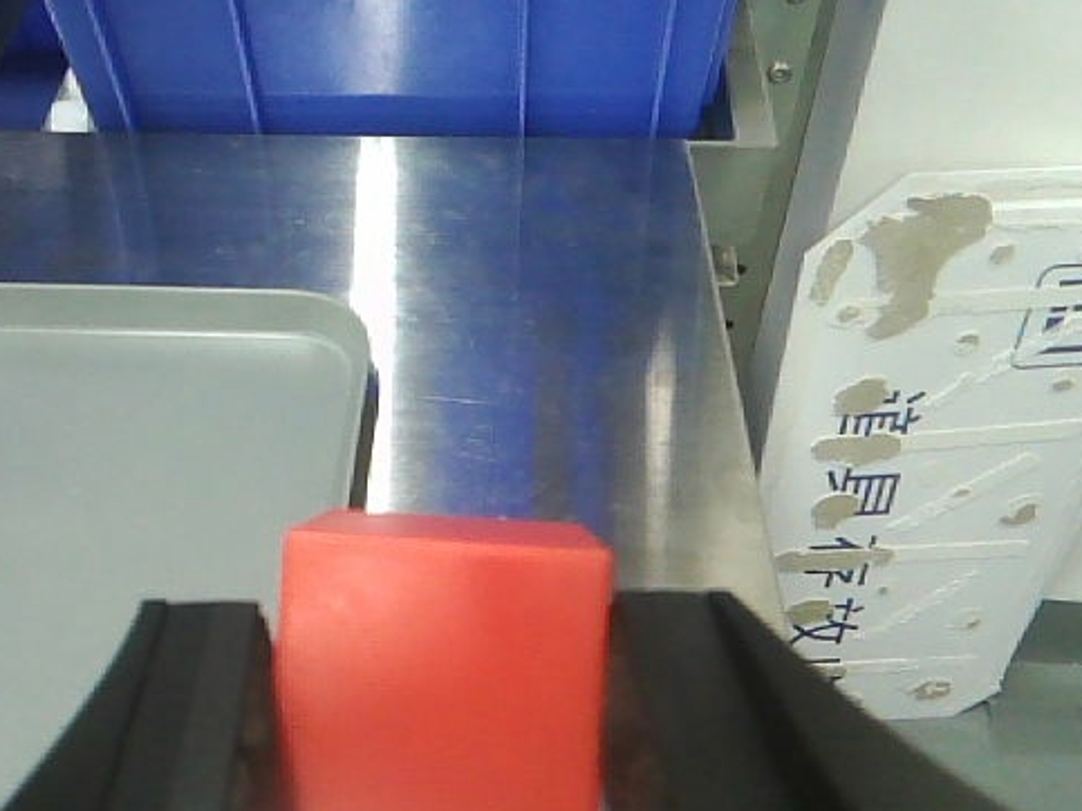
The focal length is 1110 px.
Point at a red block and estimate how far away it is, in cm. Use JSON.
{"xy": [435, 691], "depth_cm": 10.5}
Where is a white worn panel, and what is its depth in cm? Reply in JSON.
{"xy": [973, 451], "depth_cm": 96.0}
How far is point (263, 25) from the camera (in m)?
0.532
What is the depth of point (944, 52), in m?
0.751
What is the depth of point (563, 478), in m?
0.388
